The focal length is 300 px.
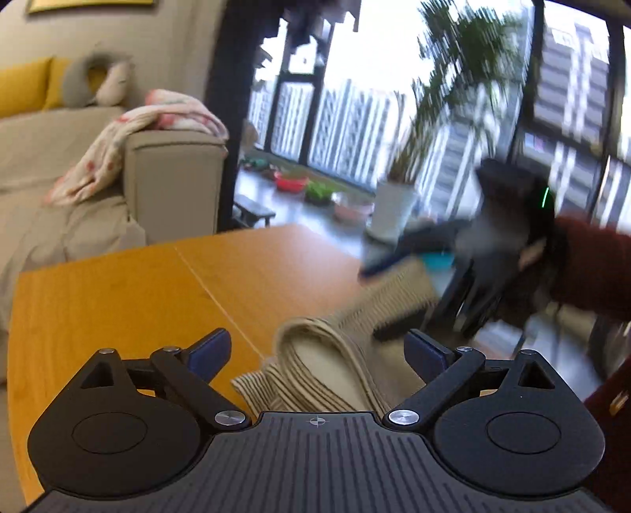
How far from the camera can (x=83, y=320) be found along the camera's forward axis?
0.24 m

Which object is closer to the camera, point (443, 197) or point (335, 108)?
point (443, 197)

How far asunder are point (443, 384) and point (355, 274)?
0.40 m

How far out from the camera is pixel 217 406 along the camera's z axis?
6.5 cm

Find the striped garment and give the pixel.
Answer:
(327, 367)

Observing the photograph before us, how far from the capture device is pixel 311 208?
2.48m

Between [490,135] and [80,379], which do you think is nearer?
[80,379]

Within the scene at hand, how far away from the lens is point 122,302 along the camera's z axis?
28.9cm

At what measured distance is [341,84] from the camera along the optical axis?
8.183 feet

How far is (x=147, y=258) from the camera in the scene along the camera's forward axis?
37.7 centimetres

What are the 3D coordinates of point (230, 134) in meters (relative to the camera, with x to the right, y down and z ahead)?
(-0.403, -0.585, 1.239)

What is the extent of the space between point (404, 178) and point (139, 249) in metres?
1.81

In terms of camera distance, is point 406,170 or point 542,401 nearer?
point 542,401

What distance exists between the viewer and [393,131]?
231.6 cm

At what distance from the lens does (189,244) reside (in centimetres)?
43.9

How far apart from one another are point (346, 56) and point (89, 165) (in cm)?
254.8

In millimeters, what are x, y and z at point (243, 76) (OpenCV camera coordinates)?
(-329, -825, 1109)

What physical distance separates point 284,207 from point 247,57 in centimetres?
141.9
